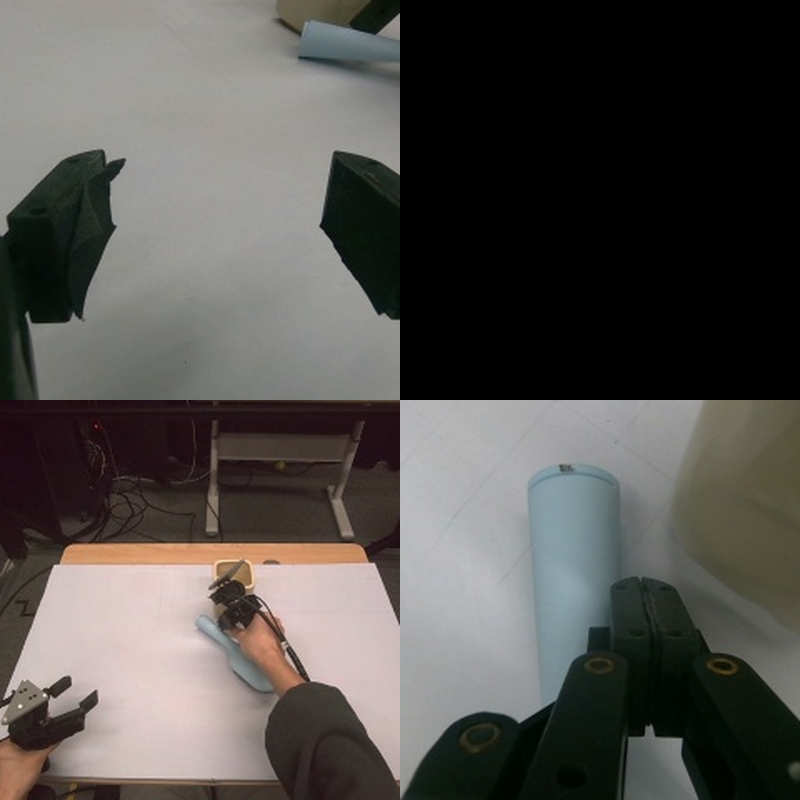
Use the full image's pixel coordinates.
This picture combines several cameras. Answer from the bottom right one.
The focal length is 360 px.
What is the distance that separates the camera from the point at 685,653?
77mm

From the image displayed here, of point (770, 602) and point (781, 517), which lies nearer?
point (781, 517)

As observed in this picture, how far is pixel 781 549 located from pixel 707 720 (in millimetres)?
40

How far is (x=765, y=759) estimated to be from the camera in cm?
4.9

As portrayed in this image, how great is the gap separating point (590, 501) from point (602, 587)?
23 millimetres

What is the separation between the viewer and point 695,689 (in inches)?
2.71

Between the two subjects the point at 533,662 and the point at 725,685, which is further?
the point at 533,662

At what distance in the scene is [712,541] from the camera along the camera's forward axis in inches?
3.90

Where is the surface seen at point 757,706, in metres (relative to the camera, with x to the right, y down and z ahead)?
(0.027, 0.018, 0.060)

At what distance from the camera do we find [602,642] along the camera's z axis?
0.088 metres

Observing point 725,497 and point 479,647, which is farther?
point 479,647

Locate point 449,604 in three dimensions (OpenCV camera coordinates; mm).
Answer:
(-55, 2, 134)

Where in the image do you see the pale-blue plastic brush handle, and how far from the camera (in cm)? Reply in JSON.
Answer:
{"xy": [575, 557], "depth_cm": 9.2}

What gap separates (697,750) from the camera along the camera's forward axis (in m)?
0.072

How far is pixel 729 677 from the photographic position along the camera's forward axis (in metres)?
0.068

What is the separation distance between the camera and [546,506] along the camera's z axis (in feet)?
0.302

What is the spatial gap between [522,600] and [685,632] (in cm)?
7.1

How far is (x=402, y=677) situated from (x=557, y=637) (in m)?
0.071
